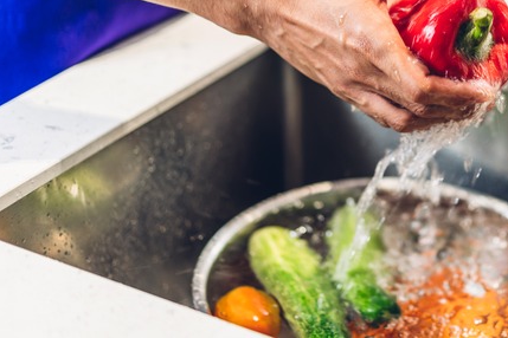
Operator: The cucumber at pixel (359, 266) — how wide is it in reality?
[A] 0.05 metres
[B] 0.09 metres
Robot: A
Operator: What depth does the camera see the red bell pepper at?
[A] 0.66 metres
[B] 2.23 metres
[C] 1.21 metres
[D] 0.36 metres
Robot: C
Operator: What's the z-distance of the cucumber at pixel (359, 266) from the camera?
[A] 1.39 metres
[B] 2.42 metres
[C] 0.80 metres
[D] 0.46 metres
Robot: A
